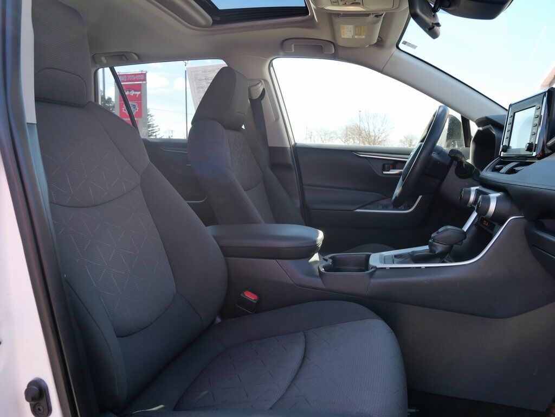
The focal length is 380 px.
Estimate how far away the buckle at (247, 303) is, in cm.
96.2
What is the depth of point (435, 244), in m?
0.926
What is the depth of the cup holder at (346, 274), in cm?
102.7
